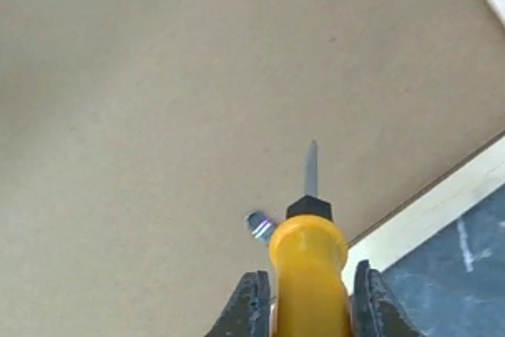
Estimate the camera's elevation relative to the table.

Approx. 28.7 cm

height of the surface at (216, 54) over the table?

Approx. 0.0 cm

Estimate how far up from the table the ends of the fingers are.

Approx. 13.9 cm

